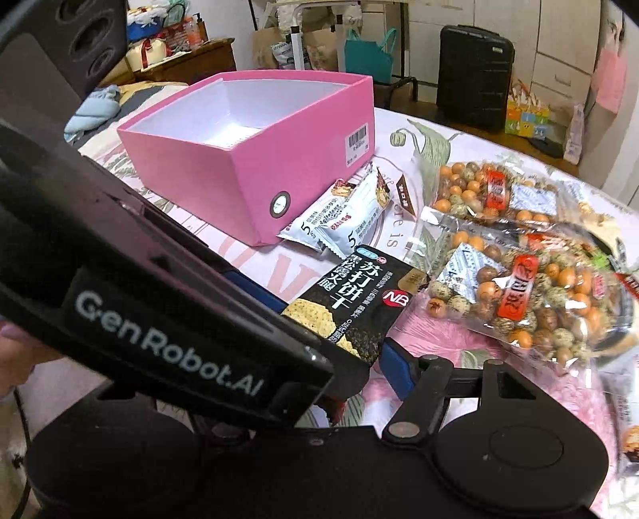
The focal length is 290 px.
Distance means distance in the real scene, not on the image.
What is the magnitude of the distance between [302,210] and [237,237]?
0.232ft

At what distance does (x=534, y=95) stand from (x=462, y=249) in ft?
5.388

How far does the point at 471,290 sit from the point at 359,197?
125 mm

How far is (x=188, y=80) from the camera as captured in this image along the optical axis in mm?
1020

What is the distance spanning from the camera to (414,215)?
0.279 metres

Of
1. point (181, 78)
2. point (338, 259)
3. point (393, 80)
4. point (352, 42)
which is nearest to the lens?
point (338, 259)

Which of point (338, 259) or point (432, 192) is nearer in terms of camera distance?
point (338, 259)

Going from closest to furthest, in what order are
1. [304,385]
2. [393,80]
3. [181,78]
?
[304,385], [181,78], [393,80]

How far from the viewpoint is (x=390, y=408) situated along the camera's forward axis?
0.173m

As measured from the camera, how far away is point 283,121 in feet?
0.698

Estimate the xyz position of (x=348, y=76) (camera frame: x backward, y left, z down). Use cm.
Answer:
(-29.2, -4.0, -23.7)

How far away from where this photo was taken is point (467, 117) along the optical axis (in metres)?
1.228

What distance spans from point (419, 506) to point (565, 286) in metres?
0.201

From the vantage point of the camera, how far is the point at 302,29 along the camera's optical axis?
3.721ft

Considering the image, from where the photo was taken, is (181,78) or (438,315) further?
(181,78)

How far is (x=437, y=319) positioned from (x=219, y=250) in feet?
0.700

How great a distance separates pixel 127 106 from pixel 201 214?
35.19 inches

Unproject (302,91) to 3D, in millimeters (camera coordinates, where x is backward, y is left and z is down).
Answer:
(-348, 17, -252)

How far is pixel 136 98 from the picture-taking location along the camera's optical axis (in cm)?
80.1

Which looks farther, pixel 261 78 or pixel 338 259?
pixel 261 78

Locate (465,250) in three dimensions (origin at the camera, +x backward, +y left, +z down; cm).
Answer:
(-21.7, -12.1, -2.1)

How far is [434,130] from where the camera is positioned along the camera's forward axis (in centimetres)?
39.8

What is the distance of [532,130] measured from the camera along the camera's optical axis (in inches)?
44.70
